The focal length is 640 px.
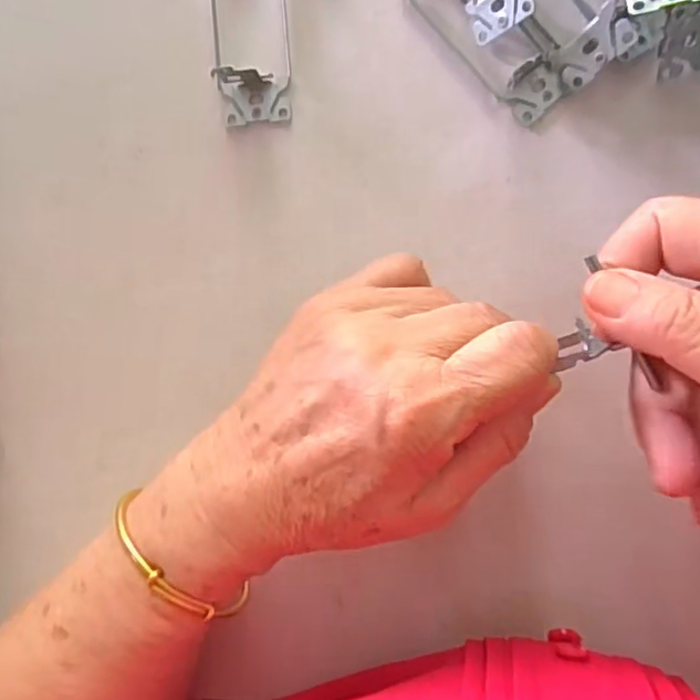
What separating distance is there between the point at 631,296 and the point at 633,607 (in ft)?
0.537

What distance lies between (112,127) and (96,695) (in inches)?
9.96

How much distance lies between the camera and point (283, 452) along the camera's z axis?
22.9 centimetres

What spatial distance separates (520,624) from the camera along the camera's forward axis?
31.1 centimetres

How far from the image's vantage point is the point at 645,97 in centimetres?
28.9

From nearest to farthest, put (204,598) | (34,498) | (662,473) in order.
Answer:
(662,473)
(204,598)
(34,498)

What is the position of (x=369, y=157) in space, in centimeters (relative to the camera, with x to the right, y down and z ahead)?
(0.9, -9.2, 30.1)

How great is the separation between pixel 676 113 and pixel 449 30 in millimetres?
108

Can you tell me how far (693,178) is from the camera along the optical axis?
0.292 metres

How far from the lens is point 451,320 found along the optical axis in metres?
0.236

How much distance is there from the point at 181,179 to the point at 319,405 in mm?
155

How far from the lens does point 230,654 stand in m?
0.312

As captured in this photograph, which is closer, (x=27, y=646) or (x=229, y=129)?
(x=27, y=646)

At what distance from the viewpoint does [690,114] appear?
0.289 metres

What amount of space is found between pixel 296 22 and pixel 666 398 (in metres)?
0.231

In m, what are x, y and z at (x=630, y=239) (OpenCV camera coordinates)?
(0.097, -0.039, 0.228)

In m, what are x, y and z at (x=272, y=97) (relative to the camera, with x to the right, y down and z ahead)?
(-0.038, -0.123, 0.302)

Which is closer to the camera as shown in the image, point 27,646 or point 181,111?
point 27,646

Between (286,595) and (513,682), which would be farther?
(286,595)

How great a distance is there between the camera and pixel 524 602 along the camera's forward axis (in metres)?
0.311

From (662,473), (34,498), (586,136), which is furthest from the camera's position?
(34,498)

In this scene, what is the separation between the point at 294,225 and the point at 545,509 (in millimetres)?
176

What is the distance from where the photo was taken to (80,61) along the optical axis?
1.017 feet
